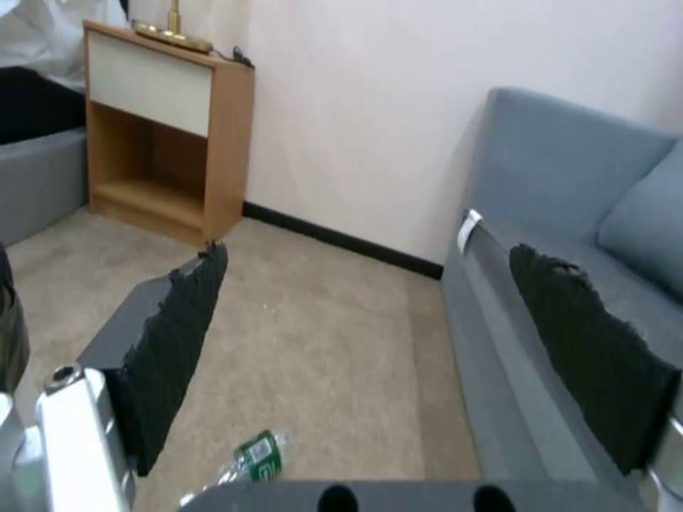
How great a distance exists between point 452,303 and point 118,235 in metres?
1.048

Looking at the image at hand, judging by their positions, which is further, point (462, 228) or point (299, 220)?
point (299, 220)

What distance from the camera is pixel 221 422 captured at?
25.22 inches

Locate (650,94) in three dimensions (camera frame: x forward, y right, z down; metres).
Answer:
(1.128, 1.006, -0.402)

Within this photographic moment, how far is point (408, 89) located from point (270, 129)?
0.521m

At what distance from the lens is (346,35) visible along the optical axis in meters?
1.210

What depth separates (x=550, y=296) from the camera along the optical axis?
0.104 metres

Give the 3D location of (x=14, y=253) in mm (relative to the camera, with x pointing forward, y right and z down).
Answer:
(870, -828, -8)

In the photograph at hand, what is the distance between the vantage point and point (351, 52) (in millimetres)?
1222

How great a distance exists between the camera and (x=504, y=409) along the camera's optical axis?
61.6cm

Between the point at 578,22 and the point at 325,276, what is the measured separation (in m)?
1.026

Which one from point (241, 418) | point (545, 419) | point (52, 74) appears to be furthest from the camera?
point (52, 74)

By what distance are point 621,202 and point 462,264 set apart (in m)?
0.479

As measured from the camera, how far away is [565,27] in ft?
3.656

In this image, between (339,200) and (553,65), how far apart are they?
0.810m

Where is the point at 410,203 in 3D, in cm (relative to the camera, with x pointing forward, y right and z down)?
(132.3, 26.0, -15.5)

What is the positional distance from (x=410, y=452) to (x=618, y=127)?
0.956m

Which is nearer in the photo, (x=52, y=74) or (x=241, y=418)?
(x=241, y=418)

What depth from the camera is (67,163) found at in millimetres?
1025

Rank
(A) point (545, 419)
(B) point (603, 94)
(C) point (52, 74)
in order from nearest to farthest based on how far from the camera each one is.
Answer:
(A) point (545, 419)
(C) point (52, 74)
(B) point (603, 94)

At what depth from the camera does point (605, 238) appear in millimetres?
1022

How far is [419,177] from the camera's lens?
1295mm
